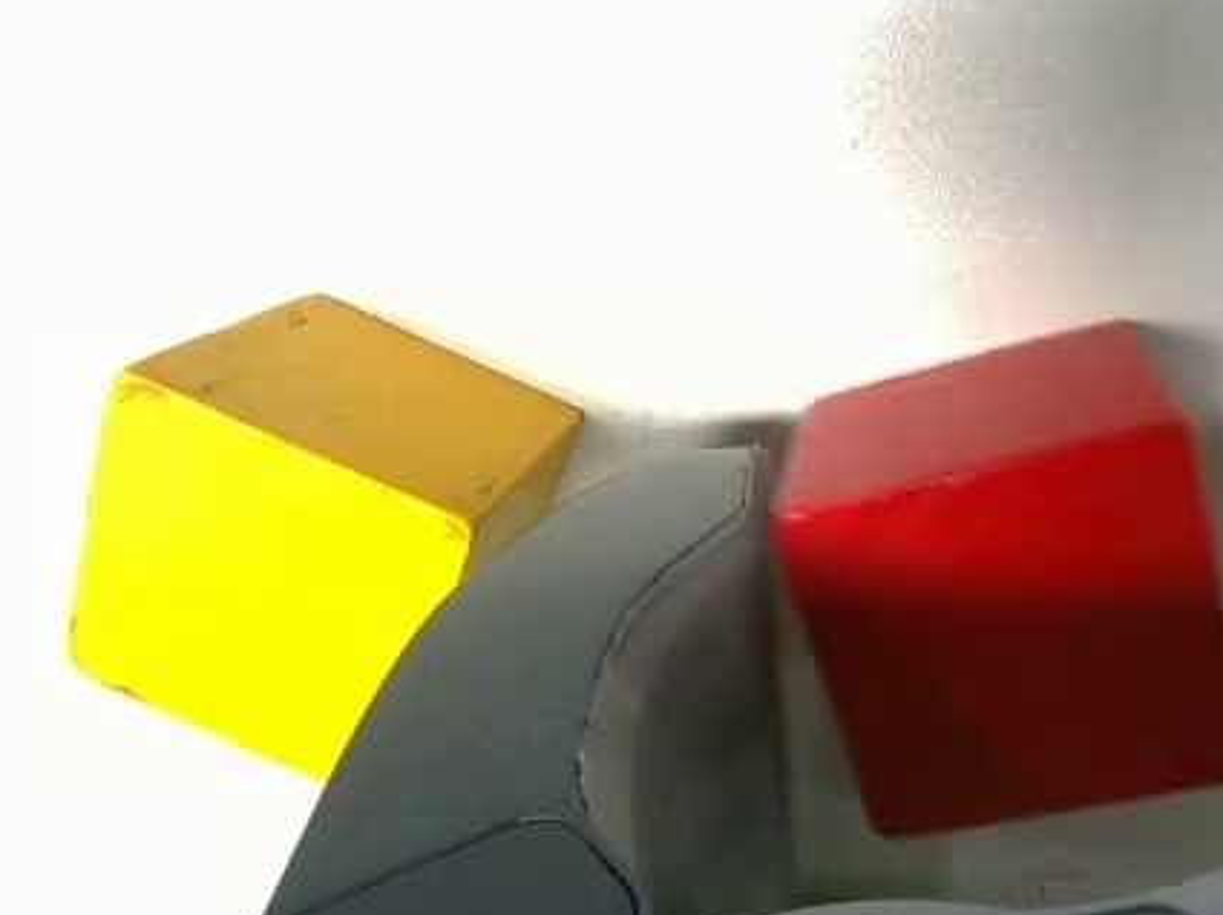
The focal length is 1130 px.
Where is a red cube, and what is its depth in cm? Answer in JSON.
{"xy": [1017, 591], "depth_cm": 10.7}
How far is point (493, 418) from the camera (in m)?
0.14
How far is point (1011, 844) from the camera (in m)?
0.17
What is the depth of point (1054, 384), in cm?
11.8
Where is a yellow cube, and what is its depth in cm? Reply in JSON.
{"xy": [277, 525], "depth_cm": 11.7}
